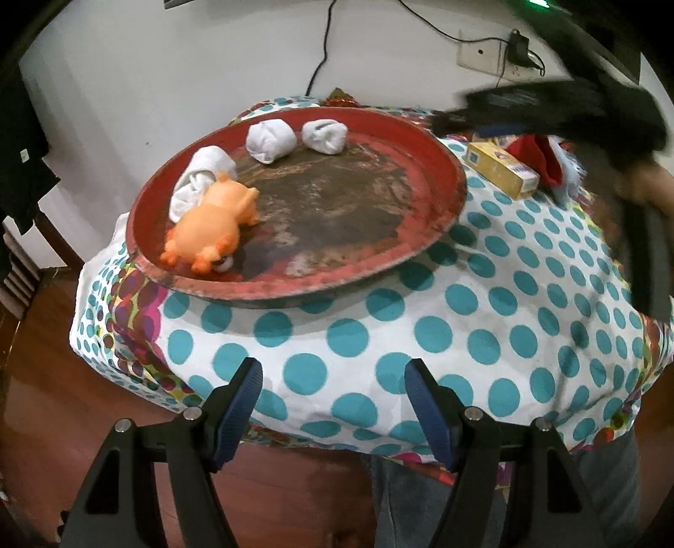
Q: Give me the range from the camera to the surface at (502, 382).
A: 12.3 centimetres
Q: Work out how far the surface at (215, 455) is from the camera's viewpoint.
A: 5.8 centimetres
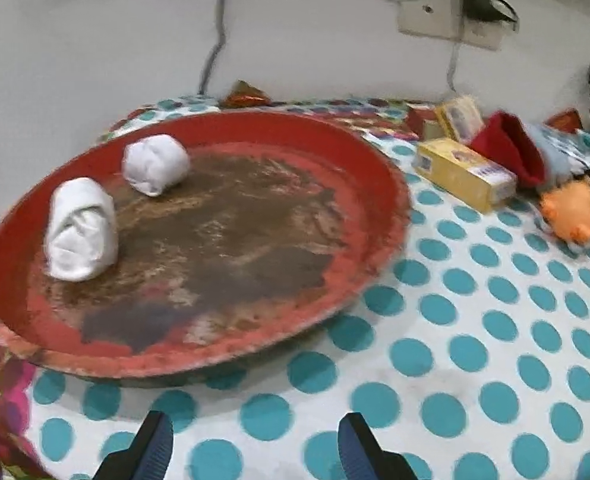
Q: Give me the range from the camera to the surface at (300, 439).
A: 14.1 centimetres
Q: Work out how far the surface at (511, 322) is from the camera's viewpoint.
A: 19.2 centimetres
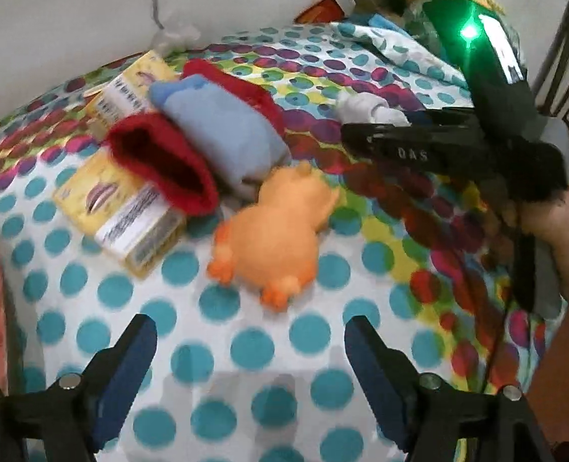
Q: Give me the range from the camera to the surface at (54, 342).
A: 14.3 centimetres
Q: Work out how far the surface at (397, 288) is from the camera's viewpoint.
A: 18.9 centimetres
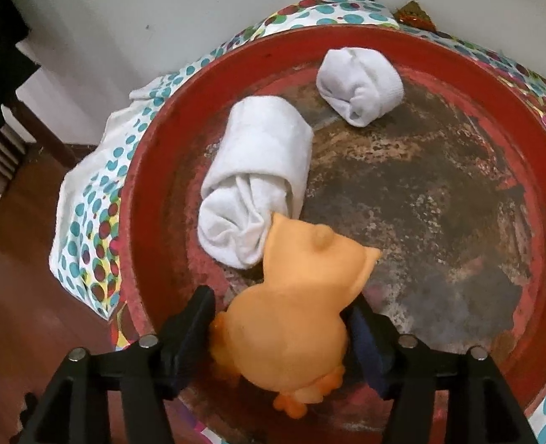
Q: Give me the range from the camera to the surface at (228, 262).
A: 12.1 centimetres
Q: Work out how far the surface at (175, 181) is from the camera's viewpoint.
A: 16.5 centimetres
